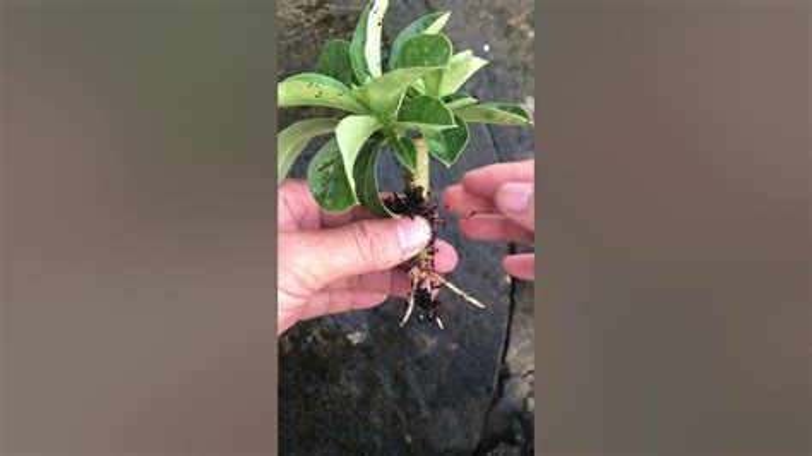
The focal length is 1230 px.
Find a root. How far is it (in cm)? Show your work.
Position in the image: (425, 259)
Endpoints: (410, 186), (441, 328)
Apparent size = sqrt((441 - 410)**2 + (328 - 186)**2) = 145 px
Physical size ~ 8.7 cm
Depth = focal length * physical size / apparent size = 1230 * 8.7 / 145 = 73.8 cm
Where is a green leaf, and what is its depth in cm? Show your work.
Position in the image: (317, 93)
Endpoints: (278, 86), (367, 108)
Apparent size = sqrt((367 - 278)**2 + (108 - 86)**2) = 92 px
Physical size ~ 5.3 cm
Depth = focal length * physical size / apparent size = 1230 * 5.3 / 92 = 70.9 cm
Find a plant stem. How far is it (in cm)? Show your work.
Position in the image: (422, 167)
Endpoints: (420, 138), (425, 198)
Apparent size = sqrt((425 - 420)**2 + (198 - 138)**2) = 60 px
Physical size ~ 3.6 cm
Depth = focal length * physical size / apparent size = 1230 * 3.6 / 60 = 73.8 cm
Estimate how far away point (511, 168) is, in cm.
72.9
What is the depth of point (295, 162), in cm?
71.8
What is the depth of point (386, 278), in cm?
73.9
